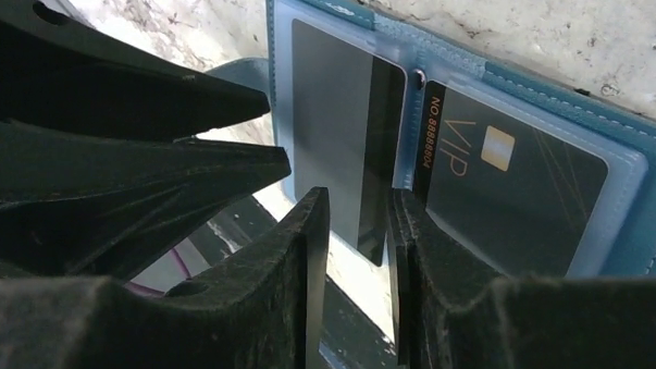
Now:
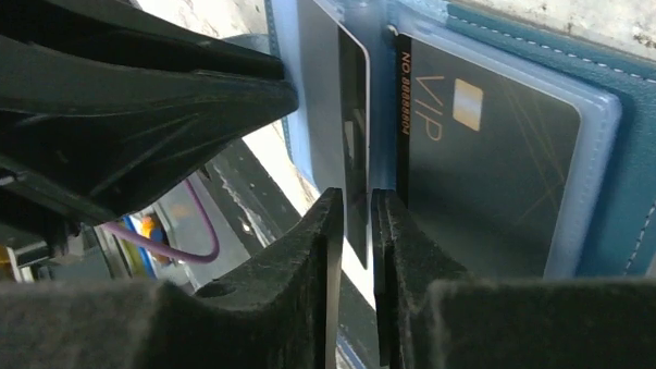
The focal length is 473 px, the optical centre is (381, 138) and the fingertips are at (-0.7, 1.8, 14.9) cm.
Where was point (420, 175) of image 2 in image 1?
[440, 202]
